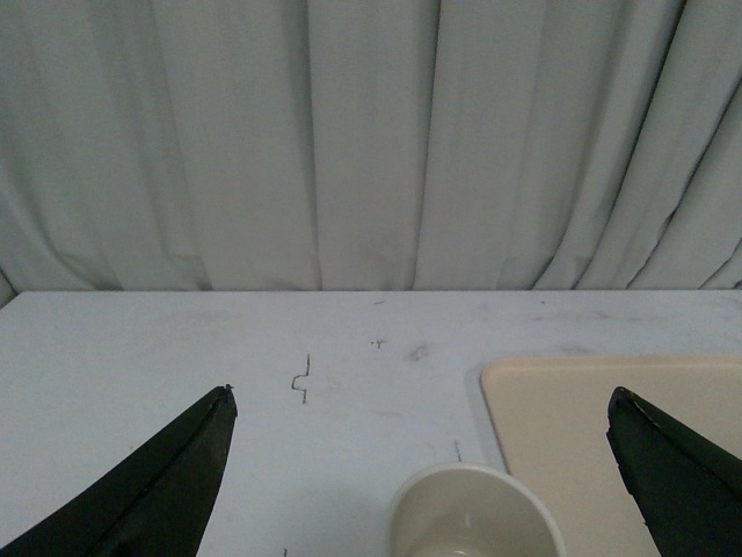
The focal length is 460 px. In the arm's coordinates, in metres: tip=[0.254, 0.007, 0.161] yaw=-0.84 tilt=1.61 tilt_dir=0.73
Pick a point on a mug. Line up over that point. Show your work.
Mug: pixel (472, 513)
Going straight down, the gripper lands: below the image
Gap right in the image ≈ 0.062 m
Gap up in the image ≈ 0.116 m
Image right, in the arm's axes = (cos(yaw), sin(yaw)) = (cos(-0.84), sin(-0.84)) = (0.667, -0.745)
Image up, in the arm's axes = (-sin(yaw), cos(yaw)) = (0.745, 0.667)
Move = gap right * image right + gap up * image up = 0.062 * (0.667, -0.745) + 0.116 * (0.745, 0.667) = (0.128, 0.031) m
Target = tip + move = (0.254, 0.007) + (0.128, 0.031) = (0.382, 0.038) m
Distance to move = sqrt(0.128^2 + 0.031^2) = 0.132 m
Lined up already (within 0.02 m)? 0.132 >= 0.02, so no
